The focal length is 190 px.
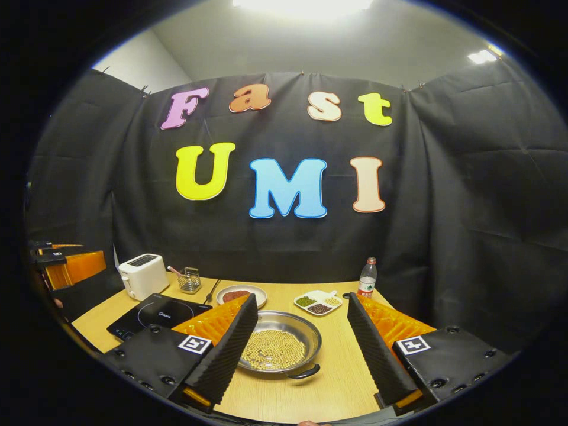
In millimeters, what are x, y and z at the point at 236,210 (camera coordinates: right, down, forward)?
(-226, -15, 882)

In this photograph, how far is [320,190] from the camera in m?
0.88

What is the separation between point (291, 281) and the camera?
2.886ft

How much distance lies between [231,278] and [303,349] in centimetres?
59.5

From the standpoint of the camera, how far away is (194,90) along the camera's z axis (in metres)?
0.87

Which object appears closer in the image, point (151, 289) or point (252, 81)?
point (151, 289)

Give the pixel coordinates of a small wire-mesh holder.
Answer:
(190, 279)

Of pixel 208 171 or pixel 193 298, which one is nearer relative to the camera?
pixel 193 298

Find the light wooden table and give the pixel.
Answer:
[333,384]

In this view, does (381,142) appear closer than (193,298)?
No

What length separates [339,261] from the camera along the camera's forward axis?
87.8cm

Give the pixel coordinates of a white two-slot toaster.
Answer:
[144, 277]

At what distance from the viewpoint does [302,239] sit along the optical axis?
0.88 metres

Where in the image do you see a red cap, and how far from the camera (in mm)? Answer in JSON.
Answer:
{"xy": [371, 260], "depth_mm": 613}

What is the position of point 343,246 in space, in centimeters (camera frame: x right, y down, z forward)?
(28.8, 18.5, 87.9)

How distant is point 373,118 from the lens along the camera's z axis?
35.17 inches

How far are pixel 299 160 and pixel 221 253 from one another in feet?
2.10

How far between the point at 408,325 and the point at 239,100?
1.18 meters

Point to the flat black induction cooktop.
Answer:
(158,315)

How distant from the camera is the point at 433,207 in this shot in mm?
742

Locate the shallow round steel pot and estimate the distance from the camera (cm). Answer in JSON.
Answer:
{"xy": [278, 348], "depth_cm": 39.9}

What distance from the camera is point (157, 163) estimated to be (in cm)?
85.7

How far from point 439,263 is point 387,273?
29.3 centimetres
